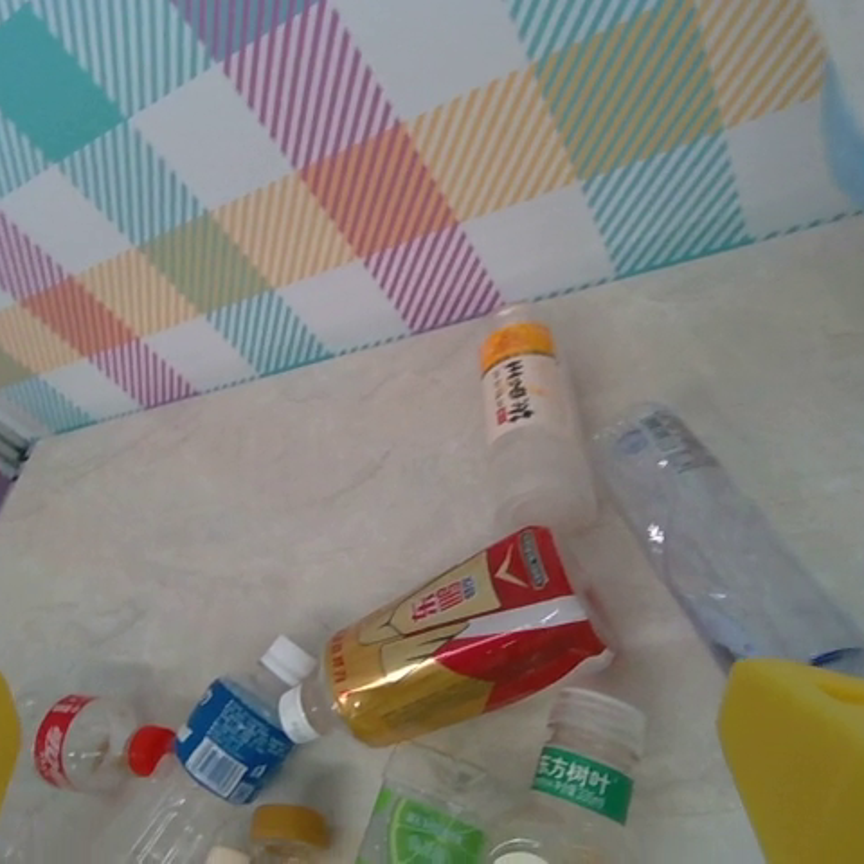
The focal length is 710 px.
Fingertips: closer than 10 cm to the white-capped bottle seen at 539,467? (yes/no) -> no
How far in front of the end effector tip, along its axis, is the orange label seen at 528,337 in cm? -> Roughly 35.7 cm ahead of the tips.
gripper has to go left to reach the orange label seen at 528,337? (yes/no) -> no
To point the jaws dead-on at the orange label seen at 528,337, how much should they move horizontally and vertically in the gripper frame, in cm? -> Move the gripper 10.6 cm to the right and 6.9 cm down.
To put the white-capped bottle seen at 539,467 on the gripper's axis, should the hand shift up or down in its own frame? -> Move the gripper down.
